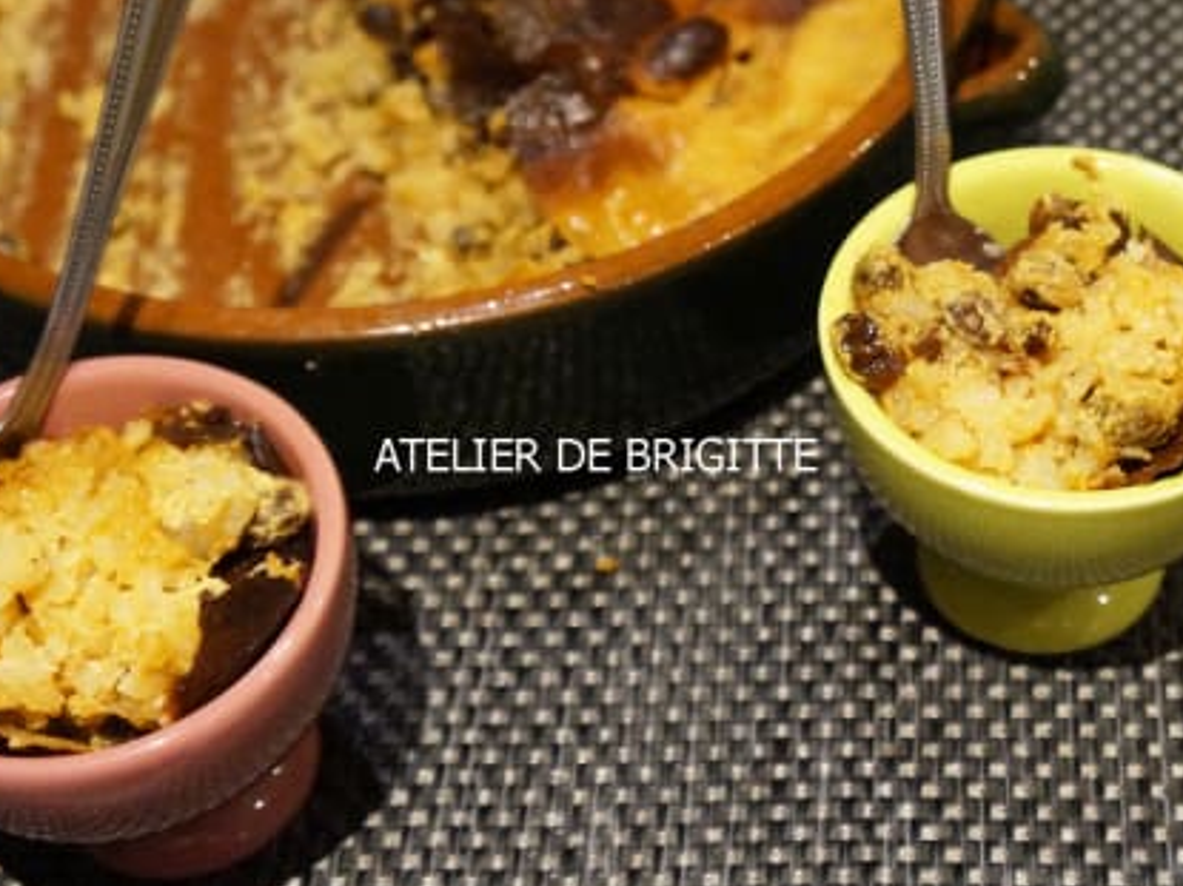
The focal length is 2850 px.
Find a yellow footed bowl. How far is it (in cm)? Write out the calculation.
Pixel: (1076, 531)
Opposite edges: (984, 639), (1173, 172)
Size in the image = √((1173 − 984)² + (639 − 172)²) = 504 px
Real size ≈ 8.4 cm
Distance from the camera = focal length × real size / size in the image = 2850 × 8.4 / 504 = 47.5 cm
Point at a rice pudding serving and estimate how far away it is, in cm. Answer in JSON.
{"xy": [1050, 354], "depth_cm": 47.4}
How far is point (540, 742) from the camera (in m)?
0.514
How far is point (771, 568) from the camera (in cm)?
53.8
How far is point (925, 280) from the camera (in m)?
0.480
